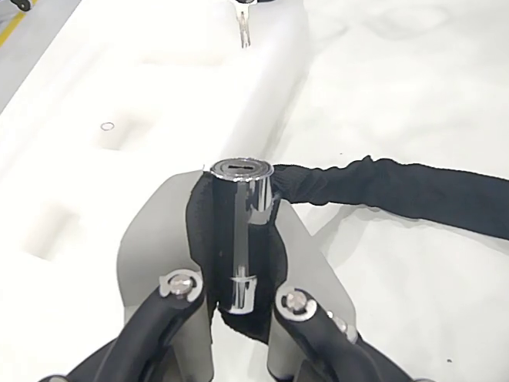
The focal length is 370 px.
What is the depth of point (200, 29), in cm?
33.0
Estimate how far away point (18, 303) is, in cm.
22.0
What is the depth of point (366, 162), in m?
0.248
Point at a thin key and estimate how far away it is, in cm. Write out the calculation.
Pixel: (239, 8)
Edges: (242, 3), (244, 47)
Size in pixels = √((244 − 242)² + (47 − 3)²) = 44 px
Physical size ≈ 3.3 cm
Distance = focal length × physical size ÷ size in pixels = 370 × 3.3 ÷ 44 = 27.8 cm
